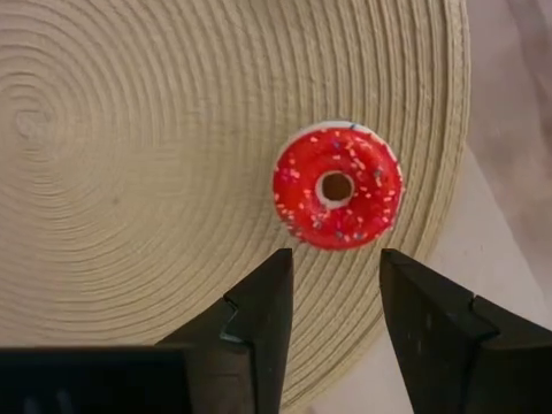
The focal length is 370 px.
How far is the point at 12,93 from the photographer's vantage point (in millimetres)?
179

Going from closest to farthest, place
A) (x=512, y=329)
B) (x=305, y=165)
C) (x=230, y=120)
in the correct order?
(x=512, y=329), (x=305, y=165), (x=230, y=120)

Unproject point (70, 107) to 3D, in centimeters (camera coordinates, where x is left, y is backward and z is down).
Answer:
(9.1, -17.5, -4.5)

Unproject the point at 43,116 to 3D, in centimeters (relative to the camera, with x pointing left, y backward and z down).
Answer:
(10.5, -17.9, -4.1)

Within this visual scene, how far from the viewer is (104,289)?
0.635 ft

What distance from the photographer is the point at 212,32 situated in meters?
0.154

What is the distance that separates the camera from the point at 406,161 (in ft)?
0.491

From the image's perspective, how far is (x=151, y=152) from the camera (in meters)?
0.172

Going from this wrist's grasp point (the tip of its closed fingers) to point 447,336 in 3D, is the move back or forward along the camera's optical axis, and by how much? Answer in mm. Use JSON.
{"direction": "back", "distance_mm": 43}

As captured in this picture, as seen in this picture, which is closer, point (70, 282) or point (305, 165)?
point (305, 165)

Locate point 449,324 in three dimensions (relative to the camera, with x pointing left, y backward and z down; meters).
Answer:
(-0.031, -0.064, 0.021)

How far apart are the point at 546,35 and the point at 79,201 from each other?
0.211 metres

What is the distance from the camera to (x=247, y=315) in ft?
0.221

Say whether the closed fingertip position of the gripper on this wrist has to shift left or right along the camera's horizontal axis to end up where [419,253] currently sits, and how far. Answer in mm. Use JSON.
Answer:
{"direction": "right", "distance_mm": 42}

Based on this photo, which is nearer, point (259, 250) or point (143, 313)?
point (259, 250)

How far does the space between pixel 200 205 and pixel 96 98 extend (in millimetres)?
65

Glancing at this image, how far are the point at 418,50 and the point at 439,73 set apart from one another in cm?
1.2

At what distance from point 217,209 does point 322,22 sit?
0.090 m

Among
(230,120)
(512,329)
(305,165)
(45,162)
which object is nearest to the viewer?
(512,329)

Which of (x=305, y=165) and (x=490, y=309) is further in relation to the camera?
(x=305, y=165)

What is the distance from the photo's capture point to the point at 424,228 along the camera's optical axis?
0.155 m

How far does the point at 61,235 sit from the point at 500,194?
0.666 ft

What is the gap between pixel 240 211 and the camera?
0.169 m

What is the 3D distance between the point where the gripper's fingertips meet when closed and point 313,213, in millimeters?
33

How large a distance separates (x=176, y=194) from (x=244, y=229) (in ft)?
0.113

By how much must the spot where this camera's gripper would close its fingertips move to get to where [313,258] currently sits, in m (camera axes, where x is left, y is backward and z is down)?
(0.003, -0.060, 0.005)

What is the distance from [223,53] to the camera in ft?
0.509
